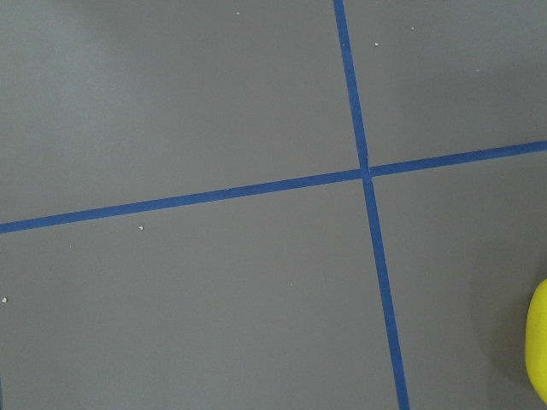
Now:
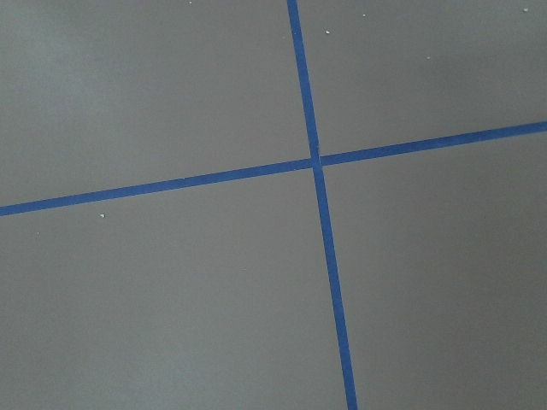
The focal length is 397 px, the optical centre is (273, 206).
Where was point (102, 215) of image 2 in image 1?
[140, 227]
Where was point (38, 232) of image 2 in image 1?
[70, 245]
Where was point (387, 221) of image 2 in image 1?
[439, 233]
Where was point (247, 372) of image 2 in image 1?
[294, 394]
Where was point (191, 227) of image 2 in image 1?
[235, 239]
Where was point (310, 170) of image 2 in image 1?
[360, 181]
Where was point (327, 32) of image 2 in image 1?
[376, 44]
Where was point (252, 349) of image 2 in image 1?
[300, 369]
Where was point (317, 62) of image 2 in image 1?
[365, 74]
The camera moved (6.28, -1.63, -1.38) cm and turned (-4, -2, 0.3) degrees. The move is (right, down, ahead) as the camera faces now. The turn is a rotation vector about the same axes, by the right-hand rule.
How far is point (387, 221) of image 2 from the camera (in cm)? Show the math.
Same point in image 1: (439, 233)
Lens distortion: small
Without the rotation = (439, 233) rotated by (4, 2, -0.3) degrees = (455, 205)
Disparity in x = 455 − 387 = 68 px
Pixels from centre = 455 − 273 = 182 px
Depth = (focal length × move right − pixels from centre × move ahead) / disparity = (397 × 6.28 − 182 × (-1.38)) / 68 = (2493.16 − (-251.16)) / 68 = 2744.32 / 68 = 40.4 cm
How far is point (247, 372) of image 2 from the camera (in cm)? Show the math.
Same point in image 1: (294, 394)
Lens distortion: small
Without the rotation = (294, 394) rotated by (4, 2, -0.3) degrees = (308, 361)
Disparity in x = 308 − 247 = 61 px
Pixels from centre = 308 − 273 = 35 px
Depth = (focal length × move right − pixels from centre × move ahead) / disparity = (397 × 6.28 − 35 × (-1.38)) / 61 = (2493.16 − (-48.3)) / 61 = 2541.46 / 61 = 41.7 cm
